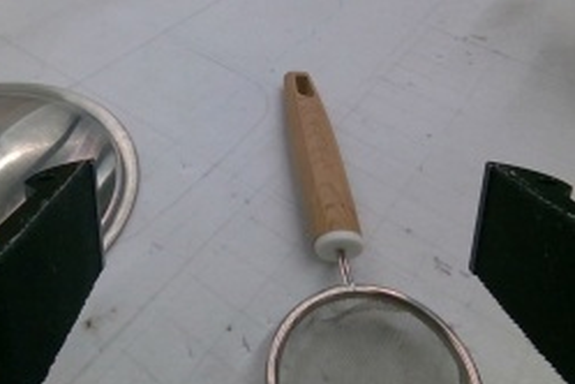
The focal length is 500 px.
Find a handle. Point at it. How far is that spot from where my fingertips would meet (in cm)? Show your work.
Where the fingertips would meet: at (280, 197), depth: about 11.4 cm
Handle: at (317, 163), depth: about 22.7 cm
Ahead = object depth - fingertip depth = 22.7 - 11.4 = 11.3 cm
Right of the fingertips: about 2.6 cm
Down from the fingertips: about -0.8 cm
Distance = sqrt(ahead^2 + right^2 + down^2) = sqrt(11.3^2 + 2.6^2 + (-0.8)^2) = 11.6 cm
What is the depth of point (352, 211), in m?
0.21
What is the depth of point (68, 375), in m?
0.17
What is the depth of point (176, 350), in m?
0.18
